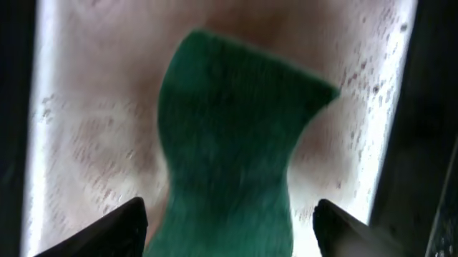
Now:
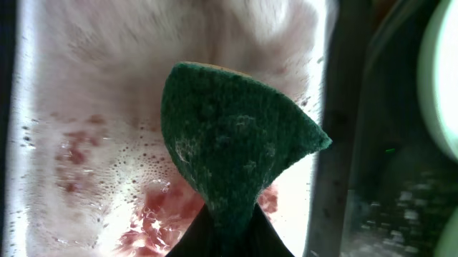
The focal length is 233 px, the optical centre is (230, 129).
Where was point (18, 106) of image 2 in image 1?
[37, 76]
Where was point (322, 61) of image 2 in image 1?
[406, 29]
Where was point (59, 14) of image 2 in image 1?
out of view
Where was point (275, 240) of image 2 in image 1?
on the gripper
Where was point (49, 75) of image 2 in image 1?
[69, 41]
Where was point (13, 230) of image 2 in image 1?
[32, 208]
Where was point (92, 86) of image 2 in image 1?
[114, 56]
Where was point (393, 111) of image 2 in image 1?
out of view
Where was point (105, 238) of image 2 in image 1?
hidden
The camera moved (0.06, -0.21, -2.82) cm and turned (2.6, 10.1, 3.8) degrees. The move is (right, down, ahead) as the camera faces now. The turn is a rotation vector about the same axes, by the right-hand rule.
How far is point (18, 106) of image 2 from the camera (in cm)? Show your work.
Match in image 1: (37, 76)
Lens distortion: small
Without the rotation = (37, 76) rotated by (-2.6, -10.1, -3.8) degrees = (-46, 95)
Shift in x = -46 - 18 = -64 px
Pixels from centre = -46 - 230 = -276 px
Depth = (focal length × move right - pixels from centre × move ahead) / shift = (233 × 0.06 - (-276) × (-2.82)) / (-64) = (13.98 - 778.32) / (-64) = -764.34 / (-64) = 11.9 cm
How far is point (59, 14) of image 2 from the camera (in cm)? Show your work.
Match in image 1: out of view, so can't triangulate
Estimated depth ≈ 12.0 cm
